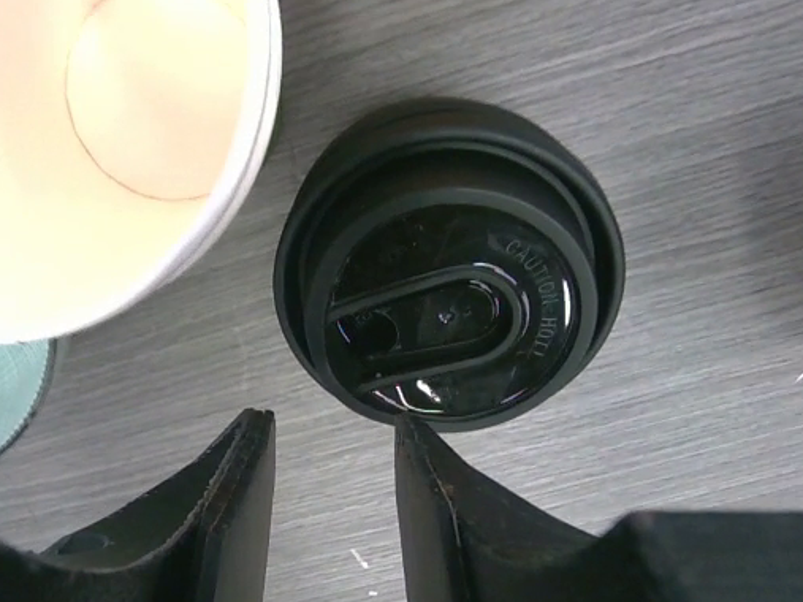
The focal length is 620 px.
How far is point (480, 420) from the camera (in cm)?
16.6
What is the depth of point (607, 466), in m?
0.235
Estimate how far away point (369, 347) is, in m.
0.158
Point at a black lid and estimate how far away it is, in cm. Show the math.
Location: (449, 265)
Edges: (317, 161), (574, 375)
Apparent size = √((574 - 317)² + (375 - 161)²) = 334 px
True size ≈ 8.4 cm
Depth = focal length × true size / apparent size = 620 × 8.4 / 334 = 15.6 cm
